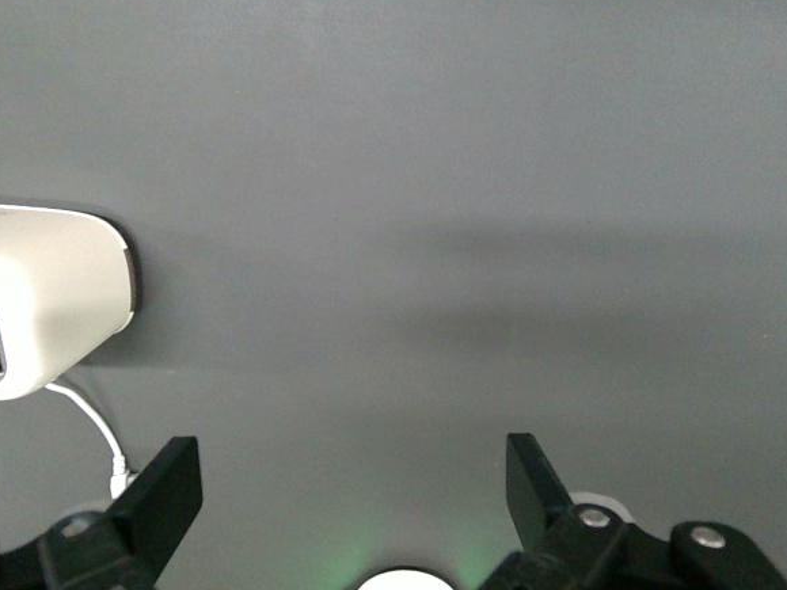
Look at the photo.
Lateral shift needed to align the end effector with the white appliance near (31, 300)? 26.2 centimeters left
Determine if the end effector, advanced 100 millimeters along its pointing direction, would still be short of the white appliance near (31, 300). yes
